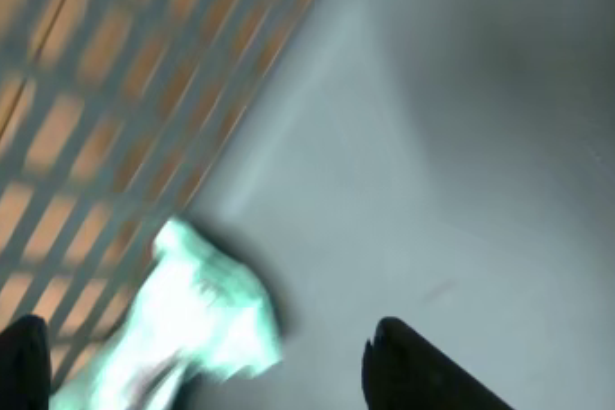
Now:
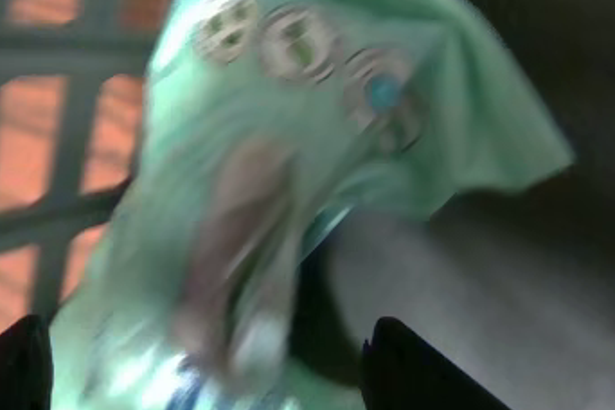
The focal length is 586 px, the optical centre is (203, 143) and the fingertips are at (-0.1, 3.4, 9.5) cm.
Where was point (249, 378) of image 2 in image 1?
out of view
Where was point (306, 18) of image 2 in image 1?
[208, 285]
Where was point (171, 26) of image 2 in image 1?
[152, 276]
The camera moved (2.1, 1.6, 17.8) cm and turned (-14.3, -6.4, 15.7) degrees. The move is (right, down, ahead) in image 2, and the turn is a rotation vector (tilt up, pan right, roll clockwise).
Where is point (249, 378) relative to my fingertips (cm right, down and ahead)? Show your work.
Match in image 1: out of view, so can't triangulate
Estimated depth ≈ 10.5 cm
Right of the camera = (x - centre x) * depth / focal length = (249 - 203) * 10.5 / 586 = 0.8 cm
Down from the camera = (y - centre y) * depth / focal length = (378 - 143) * 10.5 / 586 = 4.2 cm
From the fingertips = (right, down, depth) - fingertips = (0.8, 4.2, 10.5) - (-0.1, 3.4, 9.5) = (0.9, 0.8, 1.0) cm
If I closed now, would that point be between the fingertips? maybe
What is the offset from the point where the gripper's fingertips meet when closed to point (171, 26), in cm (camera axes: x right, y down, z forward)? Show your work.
Match in image 1: (152, 276)
Lens distortion: small
Without the rotation = (152, 276) rotated by (14.3, 6.4, -15.7) degrees = (235, 129)
Shift in y = 129 - 26 = 103 px
Pixels from centre = 129 - 143 = -14 px
Depth = (focal length * move down - pixels from centre * move ahead) / shift = (586 * 1.6 - (-14) * 17.8) / 103 = (937.6 - (-249.2)) / 103 = 1186.8 / 103 = 11.5 cm
Right of the camera = (x - centre x) * depth / focal length = (171 - 203) * 11.5 / 586 = -0.6 cm
Down from the camera = (y - centre y) * depth / focal length = (26 - 143) * 11.5 / 586 = -2.3 cm
From the fingertips = (right, down, depth) - fingertips = (-0.6, -2.3, 11.5) - (-0.1, 3.4, 9.5) = (-0.5, -5.7, 2.0) cm
If I closed now, would that point be between the fingertips? no
